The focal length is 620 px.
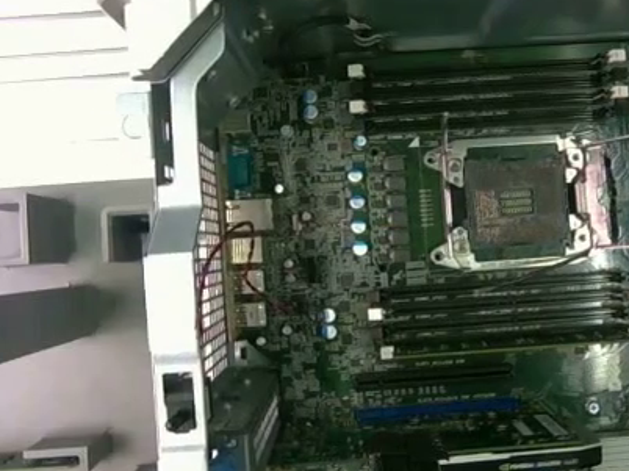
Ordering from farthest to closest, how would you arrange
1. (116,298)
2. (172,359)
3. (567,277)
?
(116,298), (567,277), (172,359)

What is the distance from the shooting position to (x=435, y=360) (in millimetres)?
351

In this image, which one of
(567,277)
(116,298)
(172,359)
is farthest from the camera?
(116,298)

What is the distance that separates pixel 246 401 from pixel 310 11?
0.602 feet

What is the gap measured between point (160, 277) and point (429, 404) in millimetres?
200

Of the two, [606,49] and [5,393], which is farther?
[5,393]

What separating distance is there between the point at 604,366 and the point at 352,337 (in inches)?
5.79

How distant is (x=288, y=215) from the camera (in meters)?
0.358

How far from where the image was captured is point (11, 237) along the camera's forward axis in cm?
38.2

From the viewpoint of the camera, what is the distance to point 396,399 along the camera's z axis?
0.352m

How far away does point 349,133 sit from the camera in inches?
14.05

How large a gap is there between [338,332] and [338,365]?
0.062 feet

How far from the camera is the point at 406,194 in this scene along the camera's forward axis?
0.354 meters

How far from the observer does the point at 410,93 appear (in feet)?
1.158

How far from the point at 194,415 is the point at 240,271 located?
14.1 cm

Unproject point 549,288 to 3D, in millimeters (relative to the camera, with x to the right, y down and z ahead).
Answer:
(135, 31, 346)

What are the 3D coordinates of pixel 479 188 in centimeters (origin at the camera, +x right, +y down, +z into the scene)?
(9.5, -2.7, 34.9)

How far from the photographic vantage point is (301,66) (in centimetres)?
35.8

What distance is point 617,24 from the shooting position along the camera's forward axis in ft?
1.063

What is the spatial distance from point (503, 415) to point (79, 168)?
285 mm

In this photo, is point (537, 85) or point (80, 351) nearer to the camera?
point (537, 85)

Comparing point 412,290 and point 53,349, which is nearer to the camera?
point 412,290

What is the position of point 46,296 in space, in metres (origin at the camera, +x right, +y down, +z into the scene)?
(-0.136, 0.031, 0.328)
